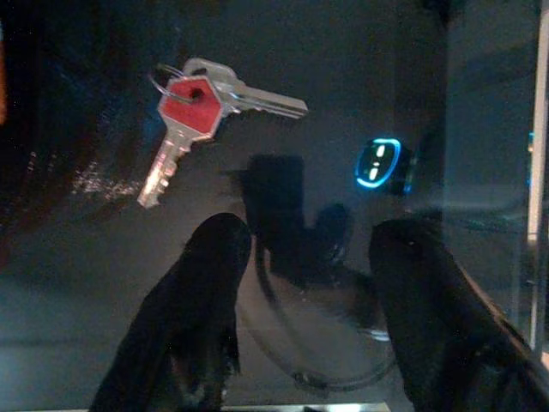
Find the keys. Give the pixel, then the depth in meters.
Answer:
(199, 112), 0.122 meters

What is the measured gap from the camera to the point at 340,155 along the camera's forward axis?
130 millimetres

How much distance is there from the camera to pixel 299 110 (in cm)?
12.6

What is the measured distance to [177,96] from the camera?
0.122 m

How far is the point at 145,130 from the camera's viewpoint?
124mm

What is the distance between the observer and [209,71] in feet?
0.403

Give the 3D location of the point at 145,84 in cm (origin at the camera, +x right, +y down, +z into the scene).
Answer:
(-4.8, -4.4, 12.2)

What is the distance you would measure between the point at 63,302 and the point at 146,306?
91mm

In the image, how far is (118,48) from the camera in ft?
0.394

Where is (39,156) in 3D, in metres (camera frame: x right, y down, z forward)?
(-0.087, -0.019, 0.123)

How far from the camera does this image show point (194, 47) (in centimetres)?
12.0

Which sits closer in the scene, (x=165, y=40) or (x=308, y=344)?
(x=165, y=40)

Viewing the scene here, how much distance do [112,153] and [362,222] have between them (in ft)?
0.321

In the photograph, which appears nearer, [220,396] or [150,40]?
[220,396]

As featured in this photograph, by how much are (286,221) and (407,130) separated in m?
0.059

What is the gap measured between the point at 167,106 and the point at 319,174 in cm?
6.1

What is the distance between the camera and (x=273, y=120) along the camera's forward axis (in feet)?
0.412

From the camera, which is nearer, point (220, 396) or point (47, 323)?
point (220, 396)
